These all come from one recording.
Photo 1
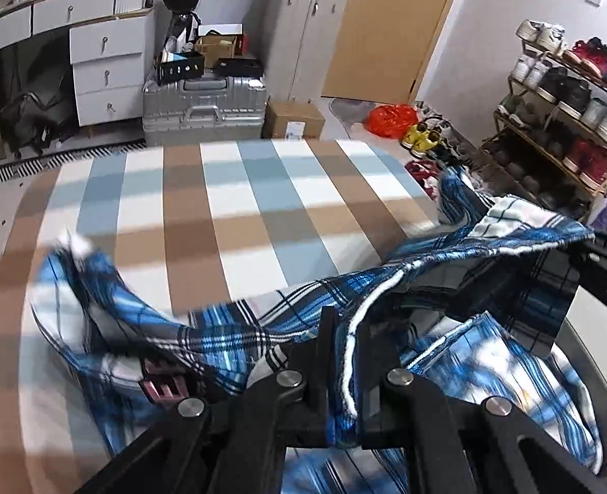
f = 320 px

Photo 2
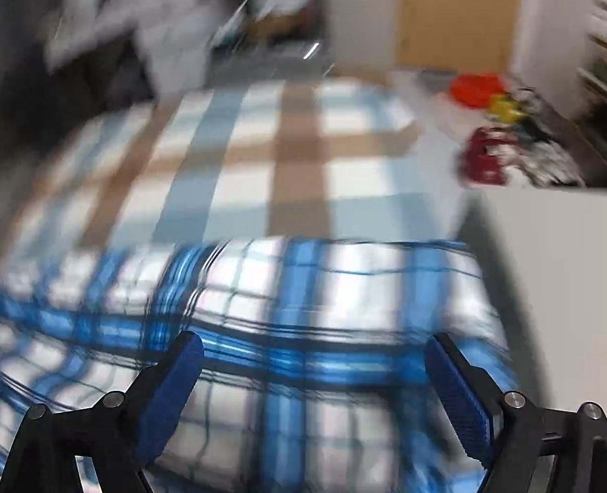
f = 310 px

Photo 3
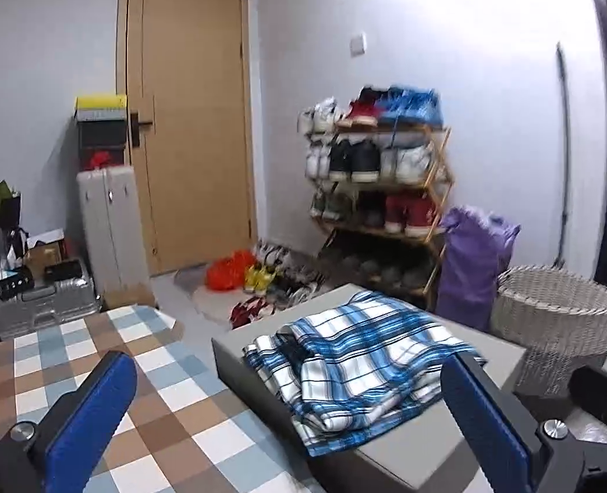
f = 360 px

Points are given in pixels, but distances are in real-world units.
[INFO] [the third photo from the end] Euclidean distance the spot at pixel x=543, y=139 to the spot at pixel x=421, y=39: 109 cm.
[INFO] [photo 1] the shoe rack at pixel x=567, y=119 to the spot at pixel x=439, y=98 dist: 108 cm.
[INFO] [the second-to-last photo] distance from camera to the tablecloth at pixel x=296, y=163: 31 cm.
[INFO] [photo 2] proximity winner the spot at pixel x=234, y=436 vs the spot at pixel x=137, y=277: The spot at pixel x=234, y=436.
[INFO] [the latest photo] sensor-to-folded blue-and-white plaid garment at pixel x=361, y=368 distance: 43 cm.
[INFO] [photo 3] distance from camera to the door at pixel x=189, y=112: 199 cm.
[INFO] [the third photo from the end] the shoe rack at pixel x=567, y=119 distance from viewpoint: 92 cm.
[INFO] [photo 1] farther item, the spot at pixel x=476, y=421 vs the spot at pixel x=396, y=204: The spot at pixel x=396, y=204.
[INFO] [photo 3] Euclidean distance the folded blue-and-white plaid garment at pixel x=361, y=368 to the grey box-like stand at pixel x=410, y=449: 13 cm.
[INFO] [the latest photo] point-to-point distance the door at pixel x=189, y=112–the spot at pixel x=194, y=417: 195 cm.
